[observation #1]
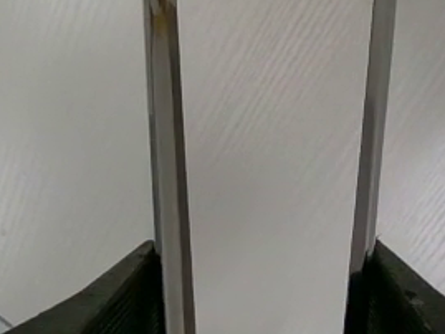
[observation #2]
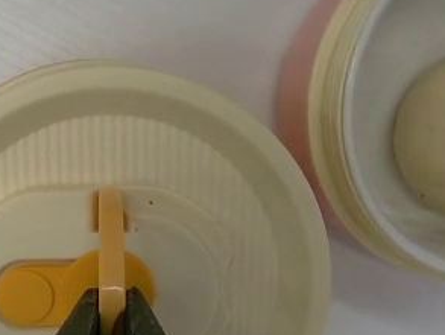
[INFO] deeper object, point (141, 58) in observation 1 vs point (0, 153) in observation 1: Point (0, 153) in observation 1.
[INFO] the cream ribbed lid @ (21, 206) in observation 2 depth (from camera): 14.6 cm.
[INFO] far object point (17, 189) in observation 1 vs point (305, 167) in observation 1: Point (17, 189) in observation 1.
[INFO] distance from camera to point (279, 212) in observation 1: 31.9 cm.
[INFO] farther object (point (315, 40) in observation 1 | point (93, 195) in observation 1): Point (93, 195) in observation 1.
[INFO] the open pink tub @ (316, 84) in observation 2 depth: 19.3 cm.
